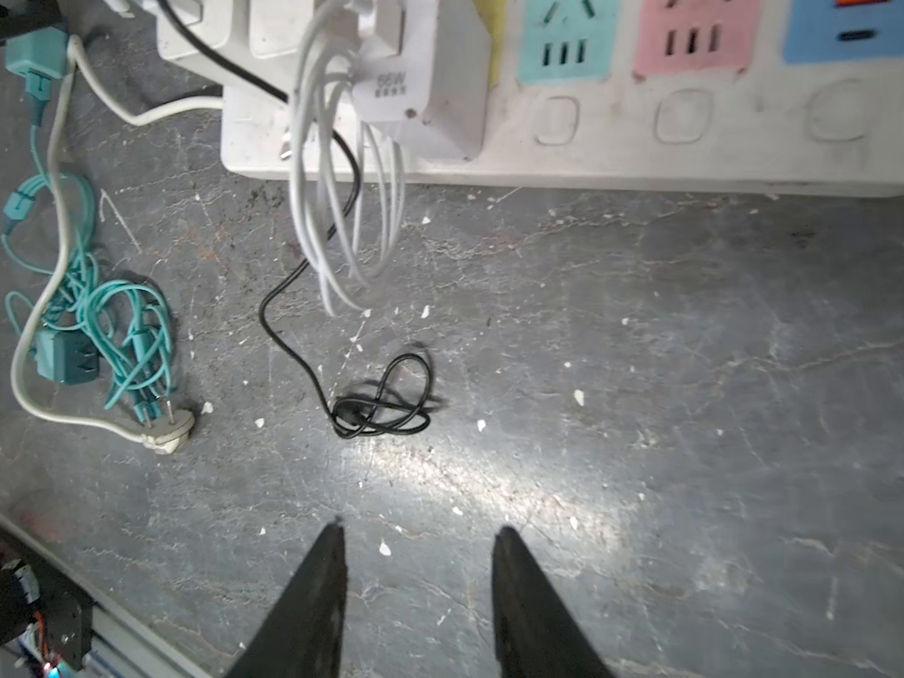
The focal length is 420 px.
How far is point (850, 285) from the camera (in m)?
0.149
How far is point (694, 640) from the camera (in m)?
0.178
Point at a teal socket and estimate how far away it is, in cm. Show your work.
Position in the image: (568, 28)
Endpoints: (523, 23), (615, 33)
Apparent size = √((615 − 523)² + (33 − 23)²) = 93 px
Actual size ≈ 3.4 cm
Depth = focal length × actual size / apparent size = 420 × 3.4 / 93 = 15.4 cm
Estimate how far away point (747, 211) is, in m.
0.160
